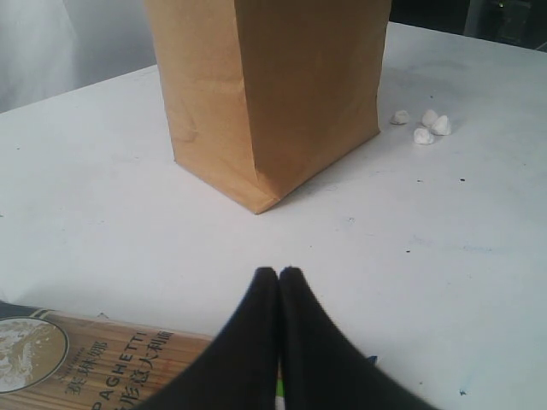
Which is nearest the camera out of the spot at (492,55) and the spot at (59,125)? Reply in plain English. It's the spot at (59,125).
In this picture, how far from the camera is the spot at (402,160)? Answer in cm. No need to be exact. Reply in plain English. It's roughly 47 cm from the lens.
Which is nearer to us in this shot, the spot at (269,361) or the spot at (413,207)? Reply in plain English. That would be the spot at (269,361).
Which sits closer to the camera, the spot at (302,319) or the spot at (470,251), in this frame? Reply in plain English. That would be the spot at (302,319).
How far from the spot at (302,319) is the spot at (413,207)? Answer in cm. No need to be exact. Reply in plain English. About 34 cm, straight-line.
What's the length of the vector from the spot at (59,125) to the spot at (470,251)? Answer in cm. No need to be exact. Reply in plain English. Best guess: 54 cm.
